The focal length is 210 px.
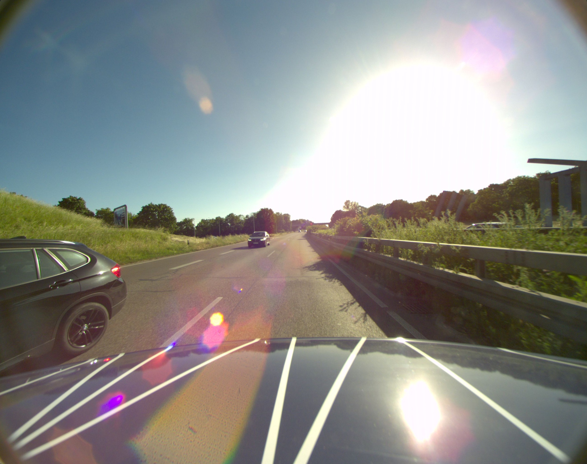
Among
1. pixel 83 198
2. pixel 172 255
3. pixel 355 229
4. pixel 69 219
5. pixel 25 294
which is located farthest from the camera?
pixel 83 198

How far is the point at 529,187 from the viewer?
68750 millimetres

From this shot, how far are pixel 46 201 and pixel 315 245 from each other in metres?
29.6

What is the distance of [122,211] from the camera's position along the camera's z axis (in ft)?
150

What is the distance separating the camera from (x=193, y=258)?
45.1 feet

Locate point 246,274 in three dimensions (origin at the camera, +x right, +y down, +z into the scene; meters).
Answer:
(-1.91, 1.60, 8.24)

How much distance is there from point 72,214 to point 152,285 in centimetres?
2483

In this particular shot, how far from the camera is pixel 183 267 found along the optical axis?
10196 millimetres

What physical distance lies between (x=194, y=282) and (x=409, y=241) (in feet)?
24.1

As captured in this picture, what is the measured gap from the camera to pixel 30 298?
2763 mm

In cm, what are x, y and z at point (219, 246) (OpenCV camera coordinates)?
(-863, 143, 2360)

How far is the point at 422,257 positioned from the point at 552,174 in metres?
59.1

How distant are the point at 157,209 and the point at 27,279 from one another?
8104cm

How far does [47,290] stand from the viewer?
2.46 meters

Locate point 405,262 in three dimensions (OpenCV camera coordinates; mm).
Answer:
(2990, 741, 5540)

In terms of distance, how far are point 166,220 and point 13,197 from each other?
181ft

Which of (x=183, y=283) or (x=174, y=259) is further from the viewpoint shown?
(x=174, y=259)

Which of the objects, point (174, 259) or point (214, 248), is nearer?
point (174, 259)

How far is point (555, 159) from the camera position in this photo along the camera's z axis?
38184 mm

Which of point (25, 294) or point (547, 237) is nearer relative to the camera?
point (25, 294)

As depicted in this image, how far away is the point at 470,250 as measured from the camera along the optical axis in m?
4.67

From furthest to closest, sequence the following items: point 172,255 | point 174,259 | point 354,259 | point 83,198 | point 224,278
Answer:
1. point 83,198
2. point 172,255
3. point 174,259
4. point 354,259
5. point 224,278

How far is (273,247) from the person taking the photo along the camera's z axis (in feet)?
69.3
